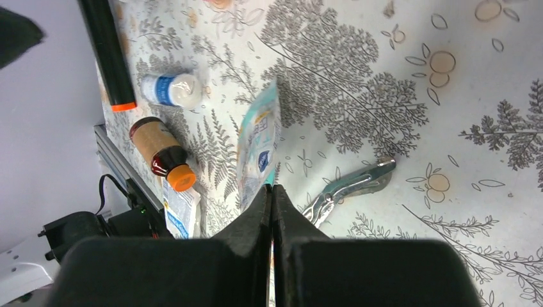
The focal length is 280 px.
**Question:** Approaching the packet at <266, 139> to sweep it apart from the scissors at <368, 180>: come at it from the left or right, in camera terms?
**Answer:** right

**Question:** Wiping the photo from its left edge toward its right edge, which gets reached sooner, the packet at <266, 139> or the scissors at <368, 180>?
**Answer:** the packet

